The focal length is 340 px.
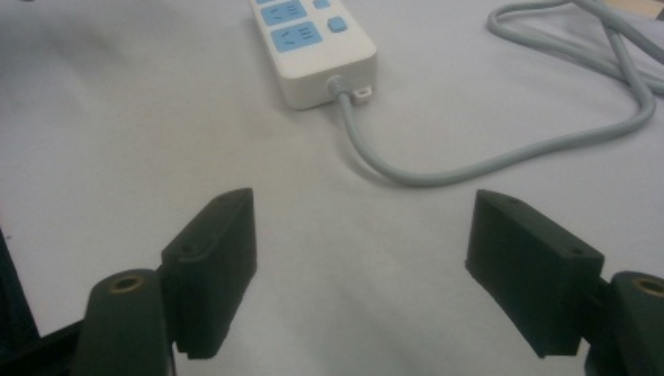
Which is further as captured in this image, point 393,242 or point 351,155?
point 351,155

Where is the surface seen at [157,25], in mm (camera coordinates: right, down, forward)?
(-172, -160, 334)

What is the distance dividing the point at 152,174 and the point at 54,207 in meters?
0.059

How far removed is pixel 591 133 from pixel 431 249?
0.140 m

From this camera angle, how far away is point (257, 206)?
202 mm

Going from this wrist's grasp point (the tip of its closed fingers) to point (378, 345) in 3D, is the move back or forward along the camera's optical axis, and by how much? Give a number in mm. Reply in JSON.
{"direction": "forward", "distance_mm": 41}

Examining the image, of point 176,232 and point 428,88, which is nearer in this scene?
point 176,232

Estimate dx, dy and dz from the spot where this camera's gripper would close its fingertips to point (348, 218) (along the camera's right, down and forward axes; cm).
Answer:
(0.1, 1.1, 8.2)

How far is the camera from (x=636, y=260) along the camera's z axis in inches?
6.83

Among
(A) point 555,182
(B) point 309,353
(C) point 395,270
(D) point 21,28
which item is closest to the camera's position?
(B) point 309,353

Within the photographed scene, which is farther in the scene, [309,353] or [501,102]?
[501,102]

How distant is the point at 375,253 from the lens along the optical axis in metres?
0.181

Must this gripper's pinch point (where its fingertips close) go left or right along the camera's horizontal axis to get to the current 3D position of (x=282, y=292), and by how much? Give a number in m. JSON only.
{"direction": "left", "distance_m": 0.033}

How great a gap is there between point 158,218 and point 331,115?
132mm

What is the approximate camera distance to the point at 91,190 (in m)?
0.213

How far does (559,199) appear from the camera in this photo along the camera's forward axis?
19.7 centimetres

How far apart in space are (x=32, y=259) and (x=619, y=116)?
381 mm

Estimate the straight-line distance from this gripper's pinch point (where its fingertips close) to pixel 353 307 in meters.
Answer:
0.073

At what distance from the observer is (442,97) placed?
0.255 metres

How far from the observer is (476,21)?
320 mm

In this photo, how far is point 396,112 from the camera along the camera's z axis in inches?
9.72

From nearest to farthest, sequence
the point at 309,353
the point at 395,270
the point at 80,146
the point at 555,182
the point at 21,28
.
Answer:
1. the point at 309,353
2. the point at 395,270
3. the point at 555,182
4. the point at 80,146
5. the point at 21,28

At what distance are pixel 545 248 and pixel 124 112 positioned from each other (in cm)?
28.3

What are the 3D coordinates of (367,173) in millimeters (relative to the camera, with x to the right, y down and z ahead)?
(22, -9, 214)

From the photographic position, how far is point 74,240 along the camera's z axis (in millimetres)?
192

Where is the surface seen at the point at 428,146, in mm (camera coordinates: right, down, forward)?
(64, -27, 226)
